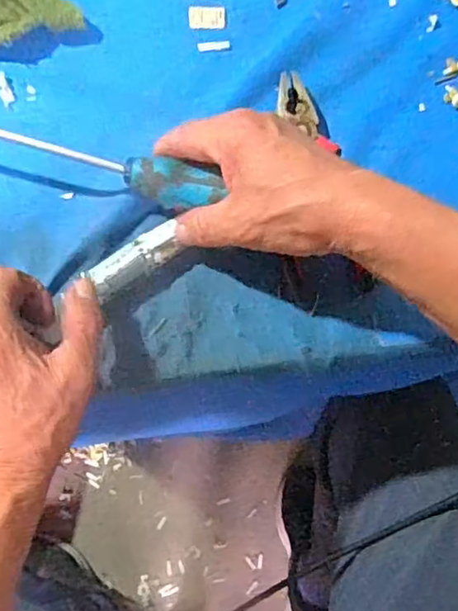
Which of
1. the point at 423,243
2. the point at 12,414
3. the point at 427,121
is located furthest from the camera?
the point at 427,121

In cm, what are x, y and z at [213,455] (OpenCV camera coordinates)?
(-2.4, 24.2, 96.1)

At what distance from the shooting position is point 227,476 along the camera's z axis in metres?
0.956

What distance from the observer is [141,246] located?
0.385 m

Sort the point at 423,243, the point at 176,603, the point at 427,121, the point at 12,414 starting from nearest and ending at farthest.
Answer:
the point at 423,243 → the point at 12,414 → the point at 427,121 → the point at 176,603

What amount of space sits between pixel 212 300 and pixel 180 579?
0.683m

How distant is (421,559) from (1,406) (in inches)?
12.75

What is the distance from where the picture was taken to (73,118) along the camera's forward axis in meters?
0.446

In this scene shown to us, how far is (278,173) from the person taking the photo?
318 millimetres

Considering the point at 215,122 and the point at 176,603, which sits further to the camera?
the point at 176,603

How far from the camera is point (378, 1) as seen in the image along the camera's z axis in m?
0.461

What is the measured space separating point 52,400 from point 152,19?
0.293 m

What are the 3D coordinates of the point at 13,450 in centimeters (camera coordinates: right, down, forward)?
(-11.3, 7.8, 32.4)

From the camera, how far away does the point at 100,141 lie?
0.441 meters

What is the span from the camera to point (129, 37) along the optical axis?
0.461 m

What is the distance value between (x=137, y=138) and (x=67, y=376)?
189 mm

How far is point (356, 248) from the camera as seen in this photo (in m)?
0.314

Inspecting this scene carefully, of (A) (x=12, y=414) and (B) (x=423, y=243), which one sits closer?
(B) (x=423, y=243)

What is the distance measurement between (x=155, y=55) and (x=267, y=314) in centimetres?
21.1

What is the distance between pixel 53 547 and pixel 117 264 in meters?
0.680

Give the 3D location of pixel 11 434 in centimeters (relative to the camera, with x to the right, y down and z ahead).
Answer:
(-11.4, 6.9, 32.5)

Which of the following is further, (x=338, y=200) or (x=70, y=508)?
(x=70, y=508)

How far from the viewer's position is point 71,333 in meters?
0.342
